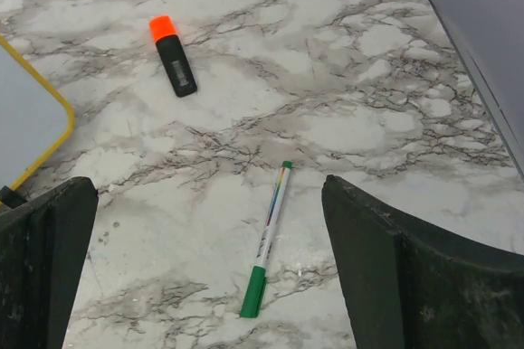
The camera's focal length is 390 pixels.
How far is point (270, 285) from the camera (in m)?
0.328
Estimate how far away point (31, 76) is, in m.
0.351
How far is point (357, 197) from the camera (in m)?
0.115
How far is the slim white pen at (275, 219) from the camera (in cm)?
34.1
